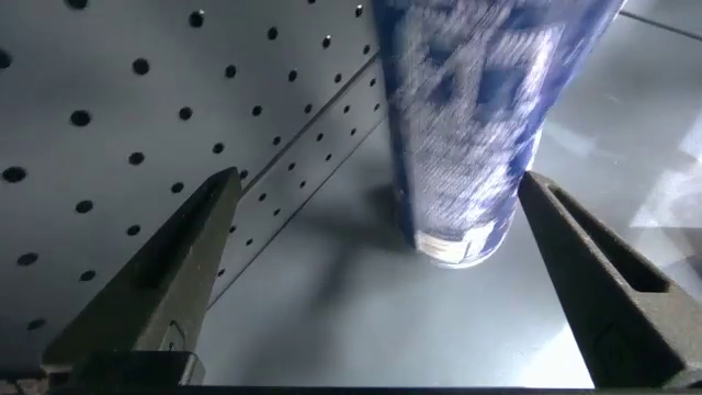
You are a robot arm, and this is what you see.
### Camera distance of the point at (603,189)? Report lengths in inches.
~8.3 in

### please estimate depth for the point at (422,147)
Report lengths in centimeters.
~12.4 cm

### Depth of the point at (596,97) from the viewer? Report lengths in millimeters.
~238 mm

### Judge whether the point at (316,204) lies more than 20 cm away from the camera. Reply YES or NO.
YES

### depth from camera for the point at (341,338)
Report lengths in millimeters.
~202 mm

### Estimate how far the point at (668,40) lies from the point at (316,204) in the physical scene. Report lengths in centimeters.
~27.3 cm

